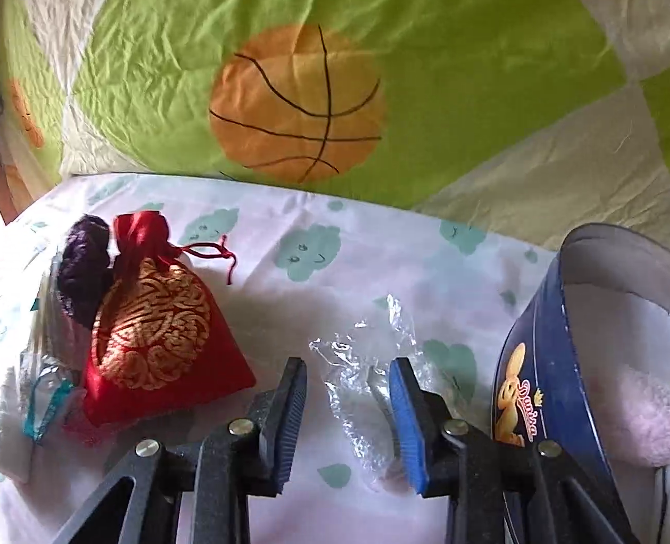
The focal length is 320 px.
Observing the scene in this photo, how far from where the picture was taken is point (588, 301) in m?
0.19

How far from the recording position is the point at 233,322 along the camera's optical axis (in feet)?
0.59

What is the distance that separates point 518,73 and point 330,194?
7.60 inches

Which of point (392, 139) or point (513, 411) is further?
point (392, 139)

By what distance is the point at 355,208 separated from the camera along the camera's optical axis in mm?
275

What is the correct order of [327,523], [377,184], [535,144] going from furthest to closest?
[377,184] → [535,144] → [327,523]

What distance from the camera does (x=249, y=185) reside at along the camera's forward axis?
0.30 m

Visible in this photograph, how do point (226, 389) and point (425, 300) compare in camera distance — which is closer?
point (226, 389)

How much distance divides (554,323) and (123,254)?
0.20 m

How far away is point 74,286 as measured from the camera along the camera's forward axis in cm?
11.3

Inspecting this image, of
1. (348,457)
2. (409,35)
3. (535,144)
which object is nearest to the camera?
(348,457)

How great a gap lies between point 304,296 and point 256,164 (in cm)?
14.9

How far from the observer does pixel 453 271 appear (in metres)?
0.22

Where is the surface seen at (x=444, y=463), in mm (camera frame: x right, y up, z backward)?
(26, -46, -63)

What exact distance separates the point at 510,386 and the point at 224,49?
0.29 m

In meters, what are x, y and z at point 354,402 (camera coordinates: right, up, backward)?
(0.009, -0.061, -0.140)

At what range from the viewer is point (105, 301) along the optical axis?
0.399 ft

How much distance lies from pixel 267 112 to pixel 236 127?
35 mm

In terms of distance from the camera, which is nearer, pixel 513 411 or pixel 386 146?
pixel 513 411

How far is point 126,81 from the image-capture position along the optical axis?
0.736ft

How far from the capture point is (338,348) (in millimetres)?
166

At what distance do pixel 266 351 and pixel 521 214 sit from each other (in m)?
0.23

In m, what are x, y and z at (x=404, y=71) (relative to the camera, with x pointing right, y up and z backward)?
(0.045, 0.134, -0.178)
